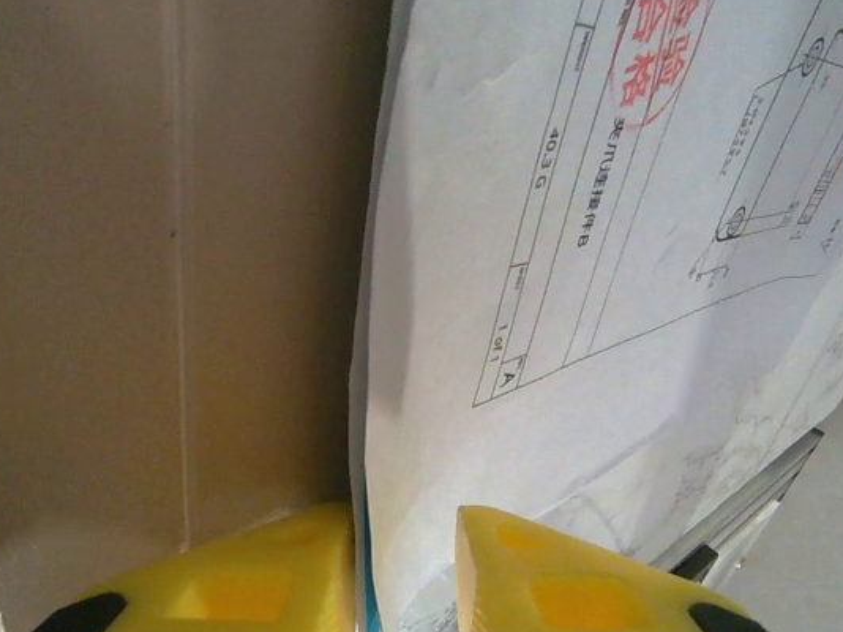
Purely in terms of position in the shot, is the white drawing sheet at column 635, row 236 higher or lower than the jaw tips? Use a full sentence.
In the shot, the white drawing sheet at column 635, row 236 appears higher than the jaw tips.
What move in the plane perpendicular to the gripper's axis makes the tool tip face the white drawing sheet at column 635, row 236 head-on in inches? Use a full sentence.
For the TCP to aim directly at the white drawing sheet, the required in-plane correction is 1.7 in to the right and 1.3 in up.
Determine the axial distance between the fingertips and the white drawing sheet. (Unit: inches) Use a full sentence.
The approach-axis offset between the TCP and the white drawing sheet is 1.7 in.
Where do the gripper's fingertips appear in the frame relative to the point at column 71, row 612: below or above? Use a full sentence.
The gripper's fingertips appear above the point at column 71, row 612 in the frame.
